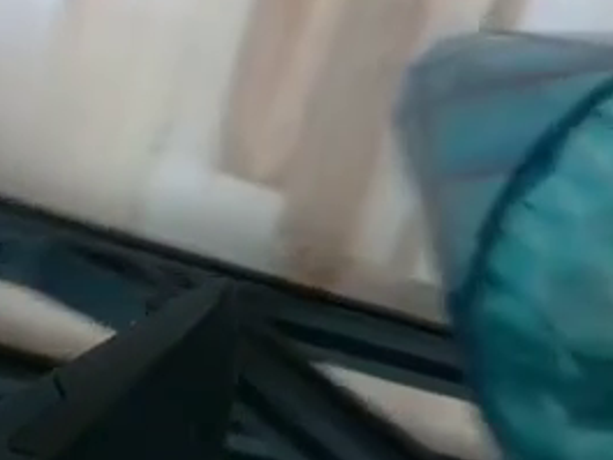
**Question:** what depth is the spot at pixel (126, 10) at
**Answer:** approx. 25 cm

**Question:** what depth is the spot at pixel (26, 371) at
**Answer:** approx. 28 cm

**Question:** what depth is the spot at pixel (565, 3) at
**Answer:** approx. 26 cm

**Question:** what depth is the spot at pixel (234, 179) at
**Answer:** approx. 27 cm

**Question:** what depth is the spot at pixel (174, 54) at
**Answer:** approx. 26 cm

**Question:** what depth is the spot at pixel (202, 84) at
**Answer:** approx. 26 cm

